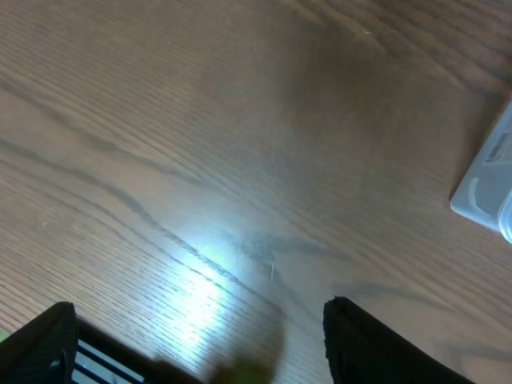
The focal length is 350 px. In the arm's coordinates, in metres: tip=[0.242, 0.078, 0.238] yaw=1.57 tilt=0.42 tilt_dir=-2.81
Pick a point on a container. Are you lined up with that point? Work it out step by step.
Container: at (501, 198)
Where the gripper would land: (249, 212)
Offset right in the picture ≈ 0.171 m
Offset up in the picture ≈ 0.023 m
Picture right, in the arm's axes = (cos(yaw), sin(yaw)) = (cos(1.57), sin(1.57)) = (0.001, 1.000)
Picture up, in the arm's axes = (-sin(yaw), cos(yaw)) = (-1.000, 0.001)
Move = offset right * picture right + offset up * picture up = 0.171 * (0.001, 1.000) + 0.023 * (-1.000, 0.001) = (-0.023, 0.171) m
Target = tip + move = (0.242, 0.078) + (-0.023, 0.171) = (0.219, 0.249) m
Distance to move = sqrt((-0.023)^2 + 0.171^2) = 0.173 m
Lined up (within 0.02 m)? 0.173 >= 0.02, so no
